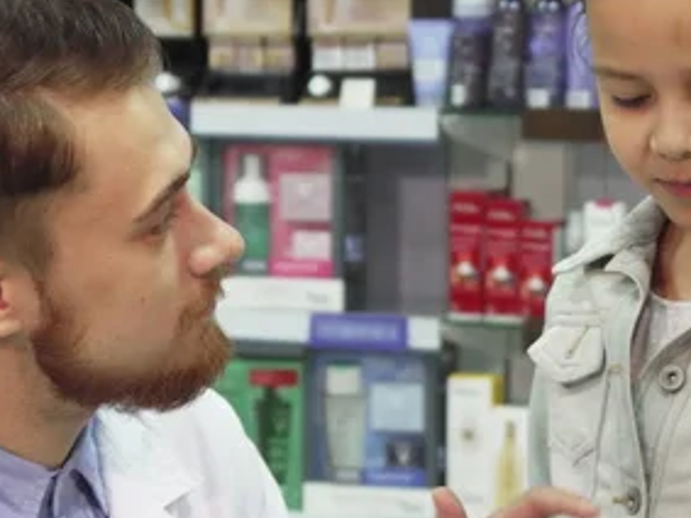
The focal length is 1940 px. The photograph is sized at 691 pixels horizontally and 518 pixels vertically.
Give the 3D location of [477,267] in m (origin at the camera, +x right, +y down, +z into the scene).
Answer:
(0.23, 0.02, 3.39)

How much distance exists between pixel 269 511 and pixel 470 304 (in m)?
1.46

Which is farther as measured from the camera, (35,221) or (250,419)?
(250,419)

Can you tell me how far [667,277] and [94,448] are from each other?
566 mm

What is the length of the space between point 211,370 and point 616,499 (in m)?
0.38

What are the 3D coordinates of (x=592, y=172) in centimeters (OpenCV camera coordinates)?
(45, -16, 360)

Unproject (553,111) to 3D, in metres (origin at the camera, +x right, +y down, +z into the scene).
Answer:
(0.35, -0.25, 3.27)

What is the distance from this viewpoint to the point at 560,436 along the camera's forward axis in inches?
70.8

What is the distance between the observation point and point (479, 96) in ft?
11.0

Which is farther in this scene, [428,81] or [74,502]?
[428,81]

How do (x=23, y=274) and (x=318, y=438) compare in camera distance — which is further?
(x=318, y=438)

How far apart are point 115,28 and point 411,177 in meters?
2.05

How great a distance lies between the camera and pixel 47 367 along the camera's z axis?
1.71 meters

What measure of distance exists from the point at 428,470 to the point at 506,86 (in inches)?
27.6

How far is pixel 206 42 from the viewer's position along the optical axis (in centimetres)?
350

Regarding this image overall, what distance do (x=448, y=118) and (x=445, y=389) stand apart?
0.49 metres

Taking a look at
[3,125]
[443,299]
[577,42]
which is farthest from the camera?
[443,299]

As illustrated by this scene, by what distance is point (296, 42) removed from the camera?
3444 mm

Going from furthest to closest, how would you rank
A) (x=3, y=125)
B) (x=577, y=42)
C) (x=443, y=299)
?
(x=443, y=299) > (x=577, y=42) > (x=3, y=125)

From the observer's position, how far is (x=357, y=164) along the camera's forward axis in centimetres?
359

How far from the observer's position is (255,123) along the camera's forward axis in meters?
3.41

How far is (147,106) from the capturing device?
5.68 ft

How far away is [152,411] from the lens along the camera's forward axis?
5.85 feet
